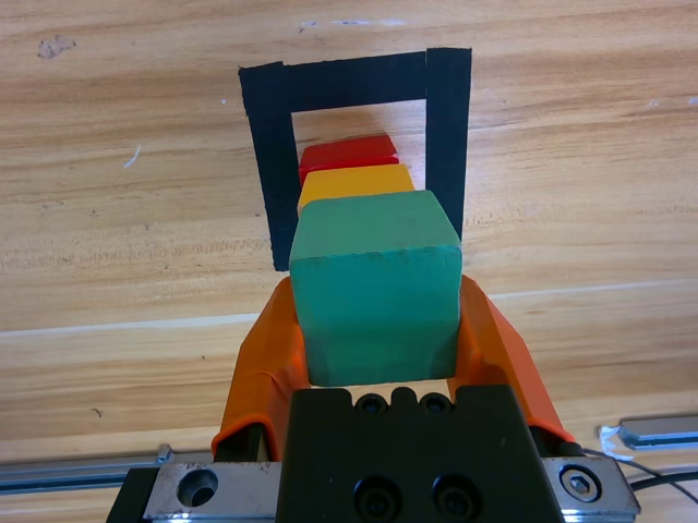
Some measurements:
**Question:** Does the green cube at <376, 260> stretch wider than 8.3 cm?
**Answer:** no

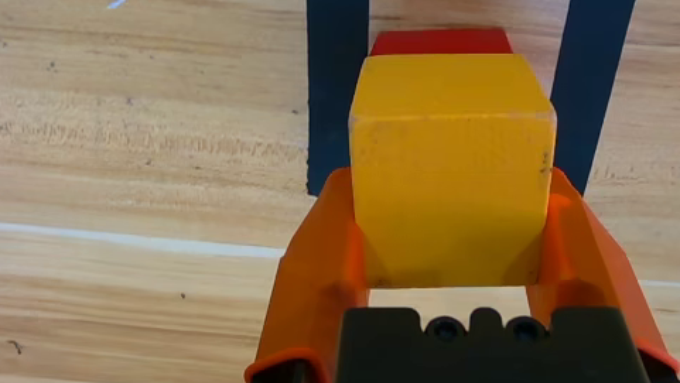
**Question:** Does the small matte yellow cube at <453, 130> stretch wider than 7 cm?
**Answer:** no

